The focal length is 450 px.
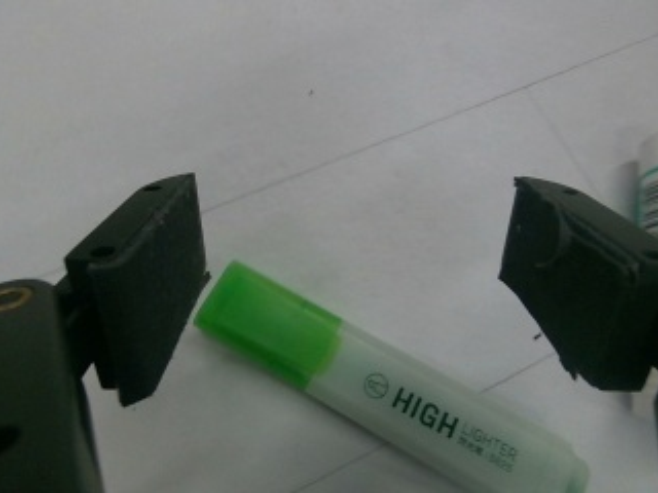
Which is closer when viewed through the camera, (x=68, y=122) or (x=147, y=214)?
(x=147, y=214)

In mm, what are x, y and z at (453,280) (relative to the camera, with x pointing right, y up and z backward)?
(42, -12, -153)

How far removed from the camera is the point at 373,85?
0.175 metres

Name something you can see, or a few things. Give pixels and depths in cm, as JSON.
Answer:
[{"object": "green highlighter", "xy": [383, 395], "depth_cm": 12.7}]

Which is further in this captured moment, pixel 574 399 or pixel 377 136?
pixel 377 136

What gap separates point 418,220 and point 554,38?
0.342 feet

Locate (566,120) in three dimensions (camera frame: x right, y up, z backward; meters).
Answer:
(0.093, 0.050, -0.175)

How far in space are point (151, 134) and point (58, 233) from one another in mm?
47

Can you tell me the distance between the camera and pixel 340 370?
0.420 ft

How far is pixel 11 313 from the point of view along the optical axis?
0.068 metres

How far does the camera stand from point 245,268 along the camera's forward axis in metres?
0.139

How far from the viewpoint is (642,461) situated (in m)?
0.138

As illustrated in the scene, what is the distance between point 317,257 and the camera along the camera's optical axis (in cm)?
15.2

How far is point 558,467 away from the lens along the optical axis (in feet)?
0.417

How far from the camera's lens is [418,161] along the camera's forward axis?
0.166 meters

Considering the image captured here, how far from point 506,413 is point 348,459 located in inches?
1.93

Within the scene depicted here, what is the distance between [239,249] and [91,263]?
0.266 feet
